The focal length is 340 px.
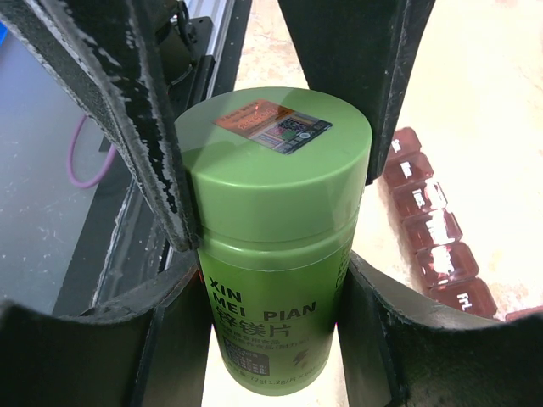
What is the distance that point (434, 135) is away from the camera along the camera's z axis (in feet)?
1.048

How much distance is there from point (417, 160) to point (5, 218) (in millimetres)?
482

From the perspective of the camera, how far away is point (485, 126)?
1.016 ft

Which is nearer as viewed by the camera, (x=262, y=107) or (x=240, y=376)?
(x=262, y=107)

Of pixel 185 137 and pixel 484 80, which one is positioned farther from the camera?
pixel 484 80

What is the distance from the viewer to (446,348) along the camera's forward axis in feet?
0.160

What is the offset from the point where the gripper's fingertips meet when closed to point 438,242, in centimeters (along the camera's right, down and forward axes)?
(12.6, 0.8, 10.8)

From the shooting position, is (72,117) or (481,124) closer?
(481,124)

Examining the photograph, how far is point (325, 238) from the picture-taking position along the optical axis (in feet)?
0.254

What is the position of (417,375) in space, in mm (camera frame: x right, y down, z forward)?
(25, 30, 60)

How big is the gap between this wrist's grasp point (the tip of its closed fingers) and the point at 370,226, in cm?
17.2

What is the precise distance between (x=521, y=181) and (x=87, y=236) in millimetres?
432

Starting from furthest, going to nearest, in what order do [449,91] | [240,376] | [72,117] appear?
1. [72,117]
2. [449,91]
3. [240,376]

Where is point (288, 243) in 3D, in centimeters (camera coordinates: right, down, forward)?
(0.2, 0.8, 7.4)

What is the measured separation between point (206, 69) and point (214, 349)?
34.0cm

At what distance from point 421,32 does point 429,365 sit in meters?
0.070

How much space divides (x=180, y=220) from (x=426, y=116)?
0.323 meters

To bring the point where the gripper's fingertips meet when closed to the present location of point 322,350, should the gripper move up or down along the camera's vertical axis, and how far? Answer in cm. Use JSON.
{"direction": "down", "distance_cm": 3.3}

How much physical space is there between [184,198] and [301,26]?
0.066 m

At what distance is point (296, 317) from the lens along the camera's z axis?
9.4 cm

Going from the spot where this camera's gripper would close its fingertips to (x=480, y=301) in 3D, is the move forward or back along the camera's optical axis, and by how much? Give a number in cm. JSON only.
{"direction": "forward", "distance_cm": 8.5}

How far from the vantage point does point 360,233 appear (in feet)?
0.984

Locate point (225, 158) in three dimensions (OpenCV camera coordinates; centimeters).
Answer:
(-1.1, -1.1, 7.1)

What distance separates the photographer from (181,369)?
9.0cm

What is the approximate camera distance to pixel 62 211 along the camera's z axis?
0.394 metres

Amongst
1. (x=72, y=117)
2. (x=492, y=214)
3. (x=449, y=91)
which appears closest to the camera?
(x=492, y=214)

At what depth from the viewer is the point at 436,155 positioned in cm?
31.1
